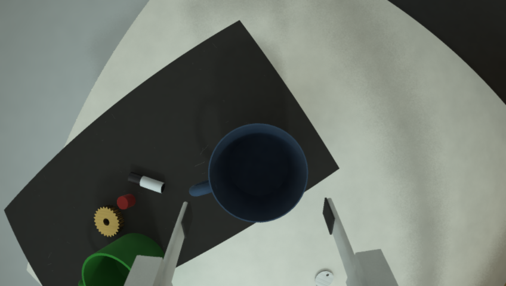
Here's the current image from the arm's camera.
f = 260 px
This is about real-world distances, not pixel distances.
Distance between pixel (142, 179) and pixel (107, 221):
92 mm
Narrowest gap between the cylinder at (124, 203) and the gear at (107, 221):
15 mm
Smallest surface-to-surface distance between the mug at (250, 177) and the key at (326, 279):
131 mm
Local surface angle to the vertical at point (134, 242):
0°
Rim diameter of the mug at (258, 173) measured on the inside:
82 mm
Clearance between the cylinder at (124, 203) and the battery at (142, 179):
18 mm
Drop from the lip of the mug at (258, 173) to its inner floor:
106 mm
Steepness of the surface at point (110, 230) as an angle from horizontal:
1°
